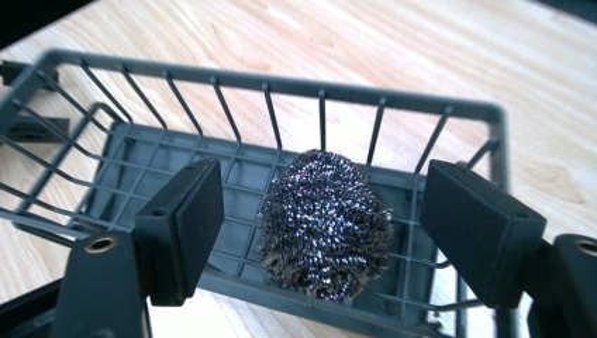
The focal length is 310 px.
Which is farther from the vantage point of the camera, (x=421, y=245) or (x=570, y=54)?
(x=570, y=54)

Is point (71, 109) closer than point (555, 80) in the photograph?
No

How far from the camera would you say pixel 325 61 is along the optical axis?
0.28 m

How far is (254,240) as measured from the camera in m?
0.18

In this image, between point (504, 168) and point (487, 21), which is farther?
point (487, 21)

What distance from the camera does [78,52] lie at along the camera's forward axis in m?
0.16

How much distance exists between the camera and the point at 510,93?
24.7cm

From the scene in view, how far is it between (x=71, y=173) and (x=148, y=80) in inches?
4.28

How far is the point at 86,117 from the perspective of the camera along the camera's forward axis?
194 millimetres

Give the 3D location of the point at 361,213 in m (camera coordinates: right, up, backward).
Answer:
(0.024, -0.016, -0.116)

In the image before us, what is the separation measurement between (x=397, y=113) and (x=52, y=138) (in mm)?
290

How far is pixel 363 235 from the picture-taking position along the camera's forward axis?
11.3 centimetres

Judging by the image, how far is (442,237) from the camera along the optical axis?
0.09 metres

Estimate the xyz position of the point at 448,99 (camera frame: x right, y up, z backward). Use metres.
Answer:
(0.062, 0.029, -0.125)

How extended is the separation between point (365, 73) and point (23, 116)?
11.03 inches

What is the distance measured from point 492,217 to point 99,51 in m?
0.39

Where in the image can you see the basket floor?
(175, 169)

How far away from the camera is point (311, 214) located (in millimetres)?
116
